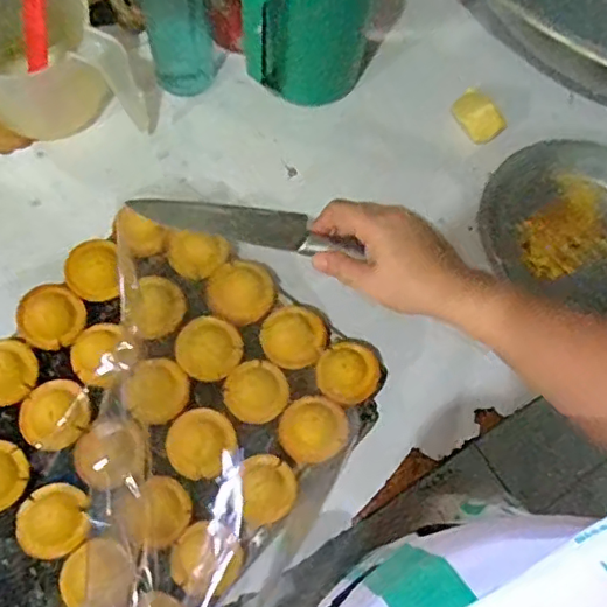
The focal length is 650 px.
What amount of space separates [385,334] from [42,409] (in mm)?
353

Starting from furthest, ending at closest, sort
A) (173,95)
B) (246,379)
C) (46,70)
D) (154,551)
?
1. (173,95)
2. (46,70)
3. (246,379)
4. (154,551)

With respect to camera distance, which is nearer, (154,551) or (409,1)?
(154,551)

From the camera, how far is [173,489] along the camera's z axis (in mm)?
598

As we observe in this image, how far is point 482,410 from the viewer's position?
67.8 centimetres

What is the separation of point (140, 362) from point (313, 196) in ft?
0.885

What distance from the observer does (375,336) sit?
70.5cm

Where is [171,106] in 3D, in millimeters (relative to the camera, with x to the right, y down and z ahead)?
(-155, -231, 767)

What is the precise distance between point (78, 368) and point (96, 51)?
0.309m

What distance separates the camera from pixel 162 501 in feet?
1.942

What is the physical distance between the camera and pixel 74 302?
25.77 inches

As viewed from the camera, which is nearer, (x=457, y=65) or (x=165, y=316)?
(x=165, y=316)

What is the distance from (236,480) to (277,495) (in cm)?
9.7

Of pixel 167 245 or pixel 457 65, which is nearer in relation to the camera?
pixel 167 245

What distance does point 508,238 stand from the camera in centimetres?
72.2

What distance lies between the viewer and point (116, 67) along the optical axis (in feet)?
2.151

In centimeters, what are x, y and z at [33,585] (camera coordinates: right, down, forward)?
(-24.4, 25.5, 58.9)

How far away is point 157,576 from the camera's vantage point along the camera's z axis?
0.566m

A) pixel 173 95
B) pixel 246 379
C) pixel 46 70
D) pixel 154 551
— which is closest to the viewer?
pixel 154 551

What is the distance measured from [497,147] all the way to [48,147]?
0.518 metres

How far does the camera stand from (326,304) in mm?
709

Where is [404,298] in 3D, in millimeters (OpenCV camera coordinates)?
(80, -4, 518)

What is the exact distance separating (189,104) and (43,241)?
0.759 feet
